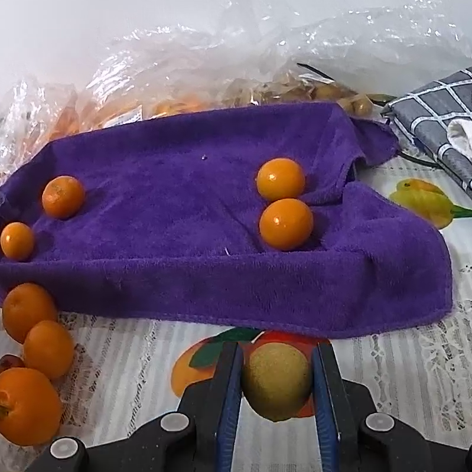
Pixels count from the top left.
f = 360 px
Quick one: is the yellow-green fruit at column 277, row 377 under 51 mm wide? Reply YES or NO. YES
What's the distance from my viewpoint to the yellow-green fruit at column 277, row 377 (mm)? 102 mm
